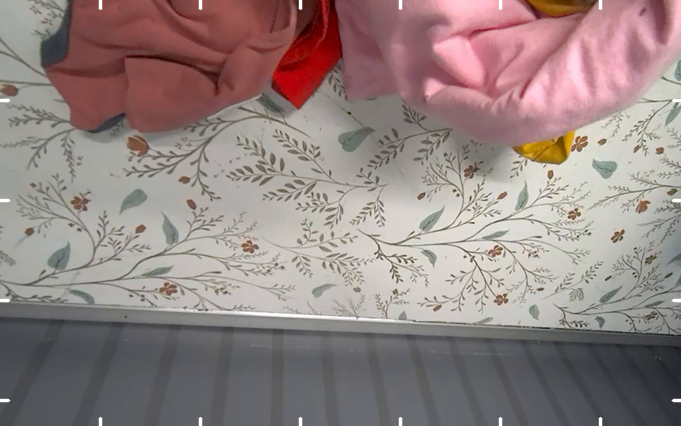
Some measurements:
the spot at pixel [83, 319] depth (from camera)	45.7 cm
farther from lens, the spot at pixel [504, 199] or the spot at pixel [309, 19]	The spot at pixel [504, 199]
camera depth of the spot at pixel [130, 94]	29.8 cm
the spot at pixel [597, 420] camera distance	50.1 cm
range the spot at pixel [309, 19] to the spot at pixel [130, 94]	13.0 cm
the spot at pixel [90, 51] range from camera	27.9 cm
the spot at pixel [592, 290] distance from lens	51.1 cm
